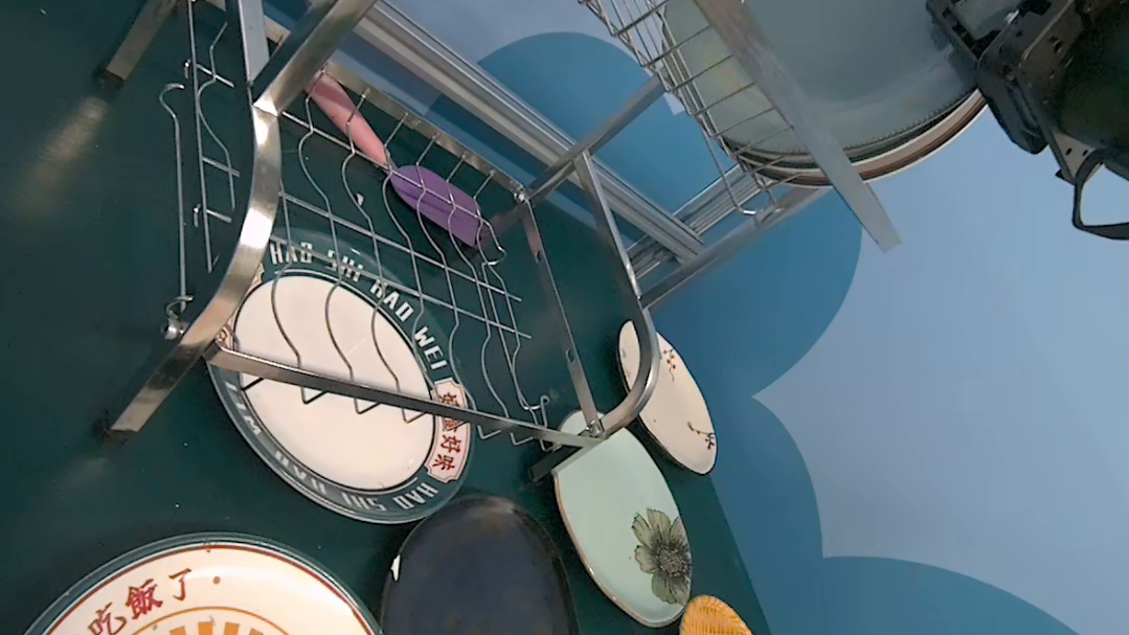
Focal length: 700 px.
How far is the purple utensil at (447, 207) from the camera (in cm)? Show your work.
Physical size ~ 10.5 cm
Opposite edges: (392, 171), (492, 236)
Size in pixels = sqrt((492 - 392)**2 + (236 - 171)**2) = 119 px
Depth = focal length * physical size / size in pixels = 700 * 10.5 / 119 = 61.8 cm
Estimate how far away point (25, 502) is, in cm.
29.7
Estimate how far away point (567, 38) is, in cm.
70.7
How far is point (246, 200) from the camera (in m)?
0.280
